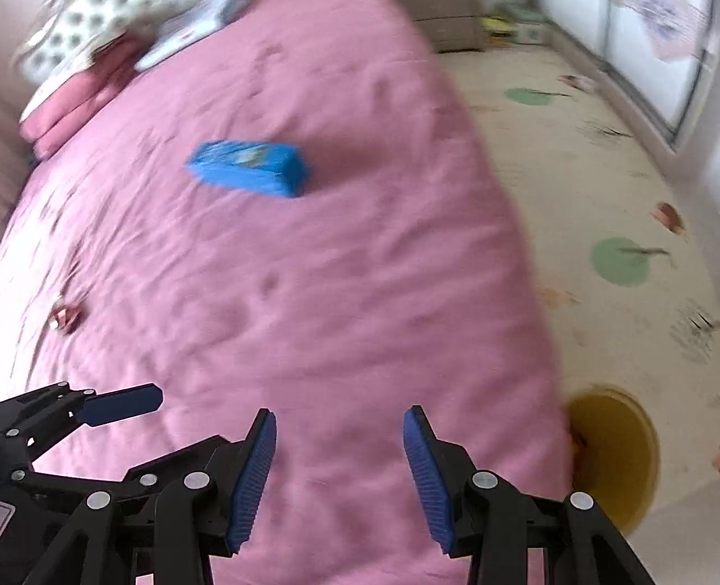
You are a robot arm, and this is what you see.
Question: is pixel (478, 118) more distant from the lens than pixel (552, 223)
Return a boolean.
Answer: True

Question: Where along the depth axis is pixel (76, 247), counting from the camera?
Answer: Approximately 534 millimetres

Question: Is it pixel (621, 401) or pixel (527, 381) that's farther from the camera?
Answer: Pixel (621, 401)

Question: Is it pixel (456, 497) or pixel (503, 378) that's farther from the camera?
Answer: Pixel (503, 378)

